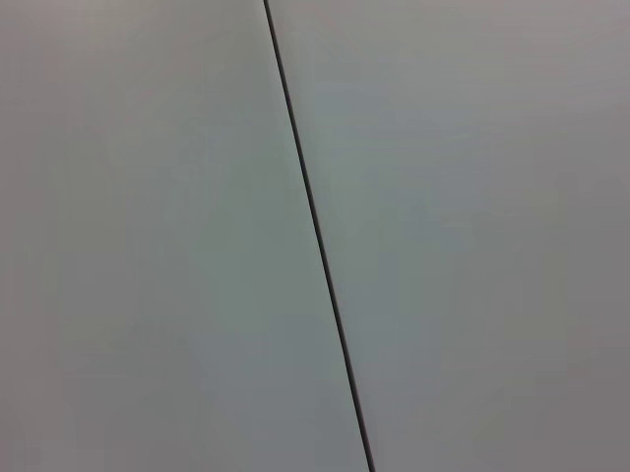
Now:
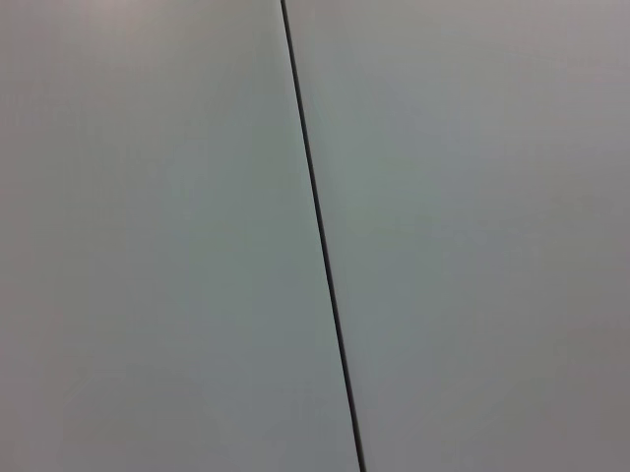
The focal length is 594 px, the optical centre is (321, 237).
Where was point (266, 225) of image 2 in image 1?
[253, 178]
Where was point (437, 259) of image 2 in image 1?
[418, 204]
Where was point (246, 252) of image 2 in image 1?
[236, 204]
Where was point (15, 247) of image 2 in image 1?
[10, 204]
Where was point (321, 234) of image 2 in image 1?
[306, 185]
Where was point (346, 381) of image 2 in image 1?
[337, 320]
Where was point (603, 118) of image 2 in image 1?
[570, 66]
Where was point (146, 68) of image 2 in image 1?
[126, 27]
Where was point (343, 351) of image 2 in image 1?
[332, 294]
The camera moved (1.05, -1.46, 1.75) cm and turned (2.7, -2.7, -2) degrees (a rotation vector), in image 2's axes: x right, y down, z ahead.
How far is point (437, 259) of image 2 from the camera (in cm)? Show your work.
In image 1: (418, 204)
Lens distortion: small
With the camera's turn undone = (418, 204) rotated by (-2.7, 2.7, 2) degrees = (447, 236)
Disparity in y = 236 - 259 = -23 px
Pixels from centre = 236 - 237 = -1 px
Depth = (focal length · move down - pixels from centre · move ahead) / disparity = (594 · (-1.46) - (-1) · 1.75) / (-23) = (-867.24 - (-1.75)) / (-23) = -865.49 / (-23) = 37.6 cm
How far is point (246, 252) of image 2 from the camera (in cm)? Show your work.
In image 1: (236, 204)
Lens distortion: small
With the camera's turn undone = (236, 204) rotated by (-2.7, 2.7, 2) degrees = (265, 230)
Disparity in y = 230 - 252 = -22 px
Pixels from centre = 230 - 237 = -7 px
Depth = (focal length · move down - pixels from centre · move ahead) / disparity = (594 · (-1.46) - (-7) · 1.75) / (-22) = (-867.24 - (-12.25)) / (-22) = -854.99 / (-22) = 38.9 cm
